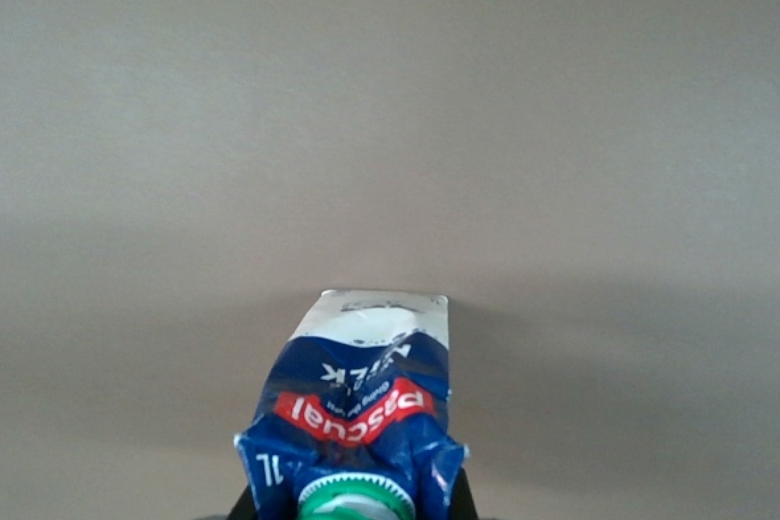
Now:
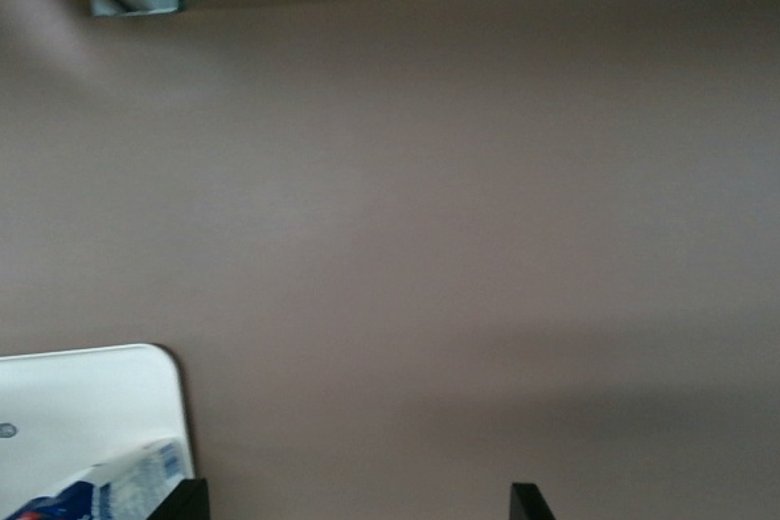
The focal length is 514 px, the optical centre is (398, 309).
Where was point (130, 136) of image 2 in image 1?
out of view
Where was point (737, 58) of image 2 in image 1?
out of view
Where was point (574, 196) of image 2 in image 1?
[370, 67]
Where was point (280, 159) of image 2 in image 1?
out of view
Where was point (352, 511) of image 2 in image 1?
[21, 491]
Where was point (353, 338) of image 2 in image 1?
[22, 245]
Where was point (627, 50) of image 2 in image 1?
out of view
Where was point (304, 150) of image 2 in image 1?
out of view
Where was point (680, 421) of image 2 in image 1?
[484, 433]
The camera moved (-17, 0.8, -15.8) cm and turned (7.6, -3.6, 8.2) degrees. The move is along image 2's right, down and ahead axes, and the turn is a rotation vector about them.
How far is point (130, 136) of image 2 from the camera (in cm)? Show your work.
Match in image 1: out of view, so can't triangulate
Estimated depth ~ 48.6 cm
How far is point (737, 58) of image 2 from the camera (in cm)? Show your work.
Match in image 1: out of view, so can't triangulate
Estimated depth ~ 43.2 cm
